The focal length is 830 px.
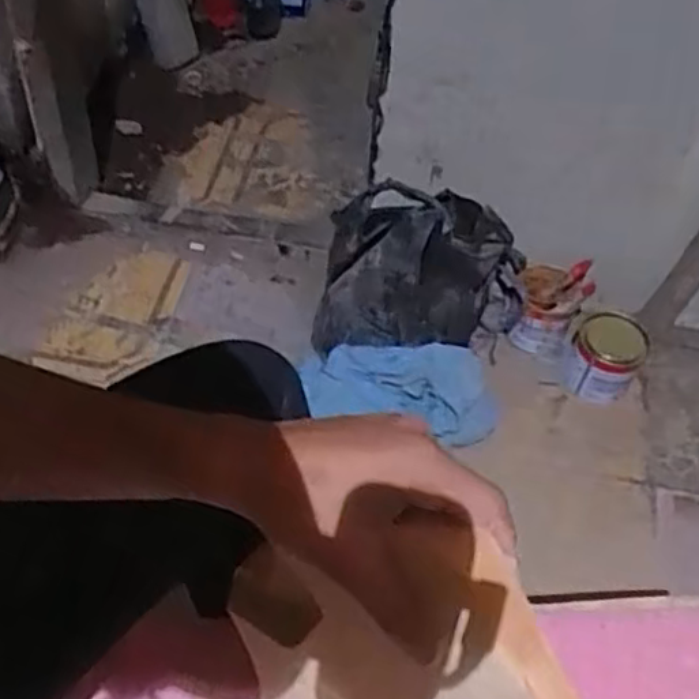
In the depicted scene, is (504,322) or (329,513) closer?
(329,513)

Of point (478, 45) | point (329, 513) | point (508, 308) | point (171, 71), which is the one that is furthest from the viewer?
point (171, 71)

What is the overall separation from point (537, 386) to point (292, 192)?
614mm

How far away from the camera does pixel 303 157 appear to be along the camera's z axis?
1.752 metres

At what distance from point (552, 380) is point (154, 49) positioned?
1.150 meters

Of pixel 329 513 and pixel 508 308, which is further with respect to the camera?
pixel 508 308

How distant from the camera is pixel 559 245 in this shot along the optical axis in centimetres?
157.6

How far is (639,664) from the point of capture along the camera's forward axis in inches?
26.60

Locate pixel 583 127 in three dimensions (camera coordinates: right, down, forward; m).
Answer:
(0.376, -0.357, 1.357)

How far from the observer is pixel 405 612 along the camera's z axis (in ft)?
1.239

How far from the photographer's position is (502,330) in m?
1.415

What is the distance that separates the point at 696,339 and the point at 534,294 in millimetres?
310

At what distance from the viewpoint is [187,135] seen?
1.717m

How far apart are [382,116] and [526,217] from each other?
399 mm

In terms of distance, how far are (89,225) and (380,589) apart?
49.70 inches

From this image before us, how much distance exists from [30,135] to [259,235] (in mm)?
425

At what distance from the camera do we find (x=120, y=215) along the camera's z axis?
1.505 metres

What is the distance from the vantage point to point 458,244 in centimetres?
119.4

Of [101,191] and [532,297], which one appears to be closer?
[532,297]

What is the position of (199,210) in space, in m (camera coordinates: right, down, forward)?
(-0.281, -0.261, 1.538)

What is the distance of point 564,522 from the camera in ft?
4.177

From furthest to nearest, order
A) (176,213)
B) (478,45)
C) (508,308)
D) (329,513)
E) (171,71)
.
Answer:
(171,71) > (176,213) > (508,308) > (478,45) > (329,513)

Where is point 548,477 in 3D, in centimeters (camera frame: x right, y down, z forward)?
(30.9, 20.0, 131.2)
